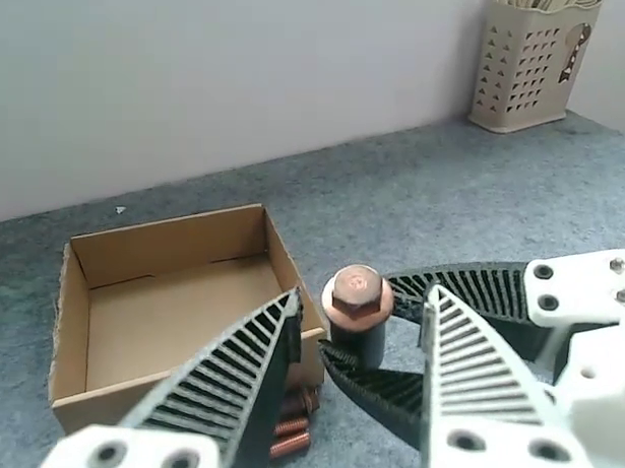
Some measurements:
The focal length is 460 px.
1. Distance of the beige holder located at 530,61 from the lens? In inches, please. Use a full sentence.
The distance from the camera to the beige holder located at 530,61 is 24.9 inches.
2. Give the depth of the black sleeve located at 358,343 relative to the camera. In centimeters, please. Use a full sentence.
Seen from the camera, the black sleeve located at 358,343 lies at a depth of 13.7 centimeters.
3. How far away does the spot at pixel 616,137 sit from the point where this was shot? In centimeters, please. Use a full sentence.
The range from the camera to the spot at pixel 616,137 is 65.3 centimeters.
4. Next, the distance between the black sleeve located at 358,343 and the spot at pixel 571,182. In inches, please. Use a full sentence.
The direct distance between the black sleeve located at 358,343 and the spot at pixel 571,182 works out to 20.1 inches.
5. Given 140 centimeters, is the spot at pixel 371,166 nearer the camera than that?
Yep
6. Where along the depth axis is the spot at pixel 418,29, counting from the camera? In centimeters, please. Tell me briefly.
The spot at pixel 418,29 sits 58.4 centimeters from the camera.
